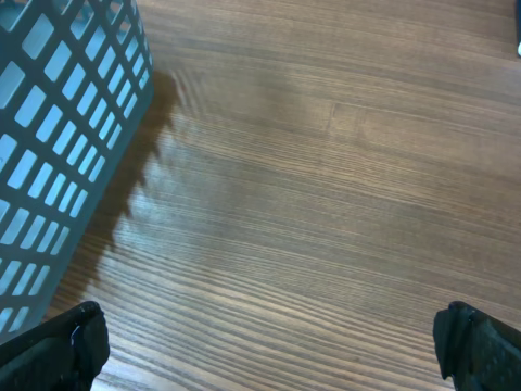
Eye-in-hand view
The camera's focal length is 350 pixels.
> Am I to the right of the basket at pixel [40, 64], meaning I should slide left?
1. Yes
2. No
1.
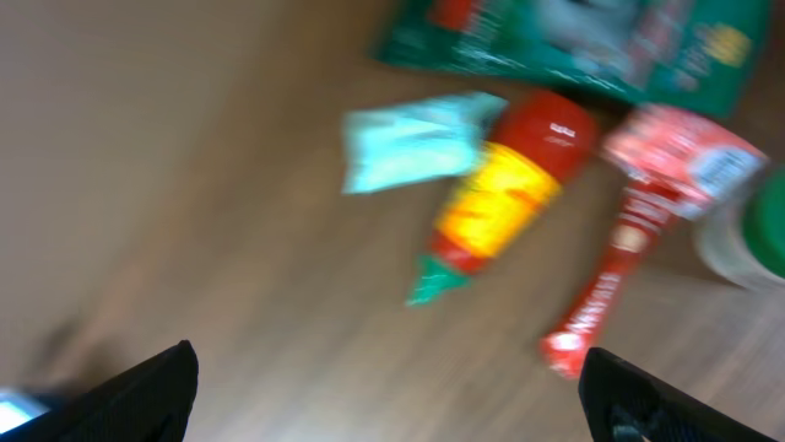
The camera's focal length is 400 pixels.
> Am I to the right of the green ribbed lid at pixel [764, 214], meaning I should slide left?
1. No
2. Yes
1.
